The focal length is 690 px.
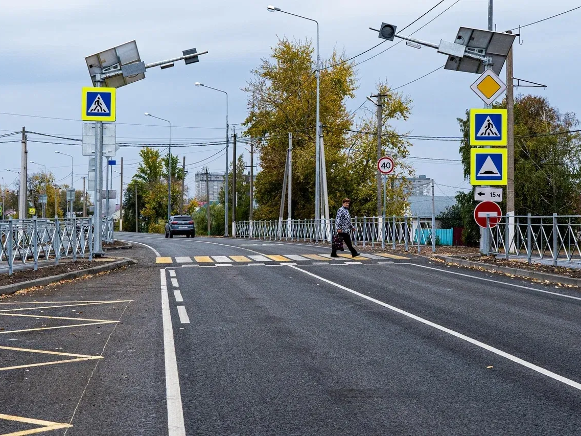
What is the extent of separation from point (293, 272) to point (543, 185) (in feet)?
112

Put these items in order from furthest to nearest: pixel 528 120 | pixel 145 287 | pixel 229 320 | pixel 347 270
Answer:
pixel 528 120 > pixel 347 270 > pixel 145 287 > pixel 229 320

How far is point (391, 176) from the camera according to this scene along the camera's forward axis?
189 feet

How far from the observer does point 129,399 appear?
534 cm

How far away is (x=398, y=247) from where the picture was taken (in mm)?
26964

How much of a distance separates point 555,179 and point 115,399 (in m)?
45.7

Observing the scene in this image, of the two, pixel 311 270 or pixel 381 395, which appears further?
pixel 311 270

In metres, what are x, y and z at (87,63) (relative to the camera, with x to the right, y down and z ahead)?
(-5.79, -4.41, 19.79)

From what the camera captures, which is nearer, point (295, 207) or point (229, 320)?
point (229, 320)

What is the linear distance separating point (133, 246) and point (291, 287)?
22.1 m

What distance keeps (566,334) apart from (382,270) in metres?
8.61

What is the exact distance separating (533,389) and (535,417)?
81cm

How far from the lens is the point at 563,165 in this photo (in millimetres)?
48135

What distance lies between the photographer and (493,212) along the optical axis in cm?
1893

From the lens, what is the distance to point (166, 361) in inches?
264

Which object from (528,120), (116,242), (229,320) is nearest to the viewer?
(229,320)

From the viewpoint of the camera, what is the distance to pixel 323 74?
55.7m

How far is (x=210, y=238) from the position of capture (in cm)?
4632

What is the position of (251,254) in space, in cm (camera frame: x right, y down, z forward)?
(-132, 121, 2317)

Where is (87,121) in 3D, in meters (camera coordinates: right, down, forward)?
(-5.64, -2.68, 19.26)

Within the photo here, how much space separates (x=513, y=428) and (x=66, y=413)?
3.13 meters

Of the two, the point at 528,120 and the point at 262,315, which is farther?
the point at 528,120

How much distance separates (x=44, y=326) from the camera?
8894mm
